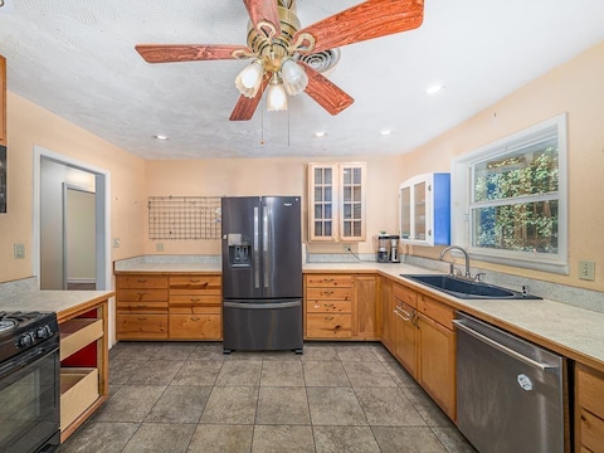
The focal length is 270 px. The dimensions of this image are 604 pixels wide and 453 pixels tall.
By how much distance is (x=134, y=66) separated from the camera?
1.49 metres

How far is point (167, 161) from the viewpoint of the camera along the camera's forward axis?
11.7ft

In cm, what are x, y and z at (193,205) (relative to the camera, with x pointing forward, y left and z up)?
(363, 158, 30)

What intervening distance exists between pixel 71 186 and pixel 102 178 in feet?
5.45

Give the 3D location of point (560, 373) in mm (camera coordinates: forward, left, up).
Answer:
(1239, -1041, -602)

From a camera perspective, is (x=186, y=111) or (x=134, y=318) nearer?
(x=186, y=111)

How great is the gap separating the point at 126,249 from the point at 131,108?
1847mm

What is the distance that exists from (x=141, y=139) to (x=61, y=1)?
180cm

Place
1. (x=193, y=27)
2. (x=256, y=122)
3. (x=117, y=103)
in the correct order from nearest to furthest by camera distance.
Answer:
1. (x=193, y=27)
2. (x=117, y=103)
3. (x=256, y=122)

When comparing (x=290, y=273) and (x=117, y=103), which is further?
(x=290, y=273)

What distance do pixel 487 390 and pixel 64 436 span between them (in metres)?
2.47

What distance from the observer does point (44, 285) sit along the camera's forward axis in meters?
3.55

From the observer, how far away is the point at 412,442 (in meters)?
1.83

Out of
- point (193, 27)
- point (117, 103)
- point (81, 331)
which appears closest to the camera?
point (193, 27)

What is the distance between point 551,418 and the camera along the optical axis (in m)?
1.27

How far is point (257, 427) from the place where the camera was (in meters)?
1.84

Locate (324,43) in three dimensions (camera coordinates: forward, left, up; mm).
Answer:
(1058, -72, 712)

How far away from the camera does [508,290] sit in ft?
6.91

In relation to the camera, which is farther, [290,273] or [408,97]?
[290,273]

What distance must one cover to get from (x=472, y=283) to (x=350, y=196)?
167cm

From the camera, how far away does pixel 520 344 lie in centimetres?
140

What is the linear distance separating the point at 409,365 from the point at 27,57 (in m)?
3.51

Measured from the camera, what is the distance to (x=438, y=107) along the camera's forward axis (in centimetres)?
234
